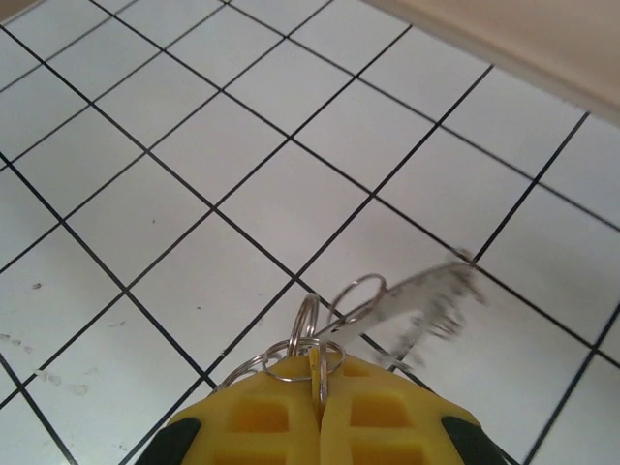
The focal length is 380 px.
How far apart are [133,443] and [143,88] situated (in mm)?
342

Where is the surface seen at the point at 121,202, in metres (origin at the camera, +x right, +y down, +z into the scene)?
(-0.173, -0.031, 0.351)

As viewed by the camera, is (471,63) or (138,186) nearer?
(138,186)

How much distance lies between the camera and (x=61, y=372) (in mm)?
290

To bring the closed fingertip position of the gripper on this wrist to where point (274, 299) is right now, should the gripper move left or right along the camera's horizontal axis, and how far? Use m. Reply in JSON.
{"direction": "left", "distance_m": 0.030}

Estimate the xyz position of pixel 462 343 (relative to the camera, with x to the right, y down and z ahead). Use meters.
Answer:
(0.112, 0.078, 0.278)

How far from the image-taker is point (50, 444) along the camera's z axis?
269 mm

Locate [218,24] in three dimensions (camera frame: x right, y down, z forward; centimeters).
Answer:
(-10.7, -24.8, 44.5)

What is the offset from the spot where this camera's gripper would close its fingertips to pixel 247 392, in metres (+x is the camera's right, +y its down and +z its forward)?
(-0.014, -0.005, -0.021)

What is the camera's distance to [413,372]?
273 mm

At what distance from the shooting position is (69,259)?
1.082 ft

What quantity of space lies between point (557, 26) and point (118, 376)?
0.493 meters

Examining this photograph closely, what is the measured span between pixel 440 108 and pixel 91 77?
0.379 meters

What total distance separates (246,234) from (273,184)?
0.177 ft

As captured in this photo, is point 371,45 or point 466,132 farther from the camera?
point 371,45

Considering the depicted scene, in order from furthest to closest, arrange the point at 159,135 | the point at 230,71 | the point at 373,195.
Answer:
the point at 230,71 > the point at 159,135 > the point at 373,195

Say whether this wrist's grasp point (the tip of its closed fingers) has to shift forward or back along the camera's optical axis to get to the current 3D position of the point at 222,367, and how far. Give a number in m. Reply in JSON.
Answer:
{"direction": "forward", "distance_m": 0.190}

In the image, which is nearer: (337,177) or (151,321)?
(151,321)

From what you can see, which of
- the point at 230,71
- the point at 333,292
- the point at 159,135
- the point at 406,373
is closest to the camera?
the point at 406,373

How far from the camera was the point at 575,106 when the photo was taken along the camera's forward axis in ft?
1.182

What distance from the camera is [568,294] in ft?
0.943

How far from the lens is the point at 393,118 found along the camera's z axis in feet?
1.211

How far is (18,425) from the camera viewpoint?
0.276 metres

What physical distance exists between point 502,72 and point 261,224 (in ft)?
0.949

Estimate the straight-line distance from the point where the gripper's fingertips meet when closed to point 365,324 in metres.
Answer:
0.199

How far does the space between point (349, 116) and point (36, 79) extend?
356 millimetres

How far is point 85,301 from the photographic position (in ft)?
1.026
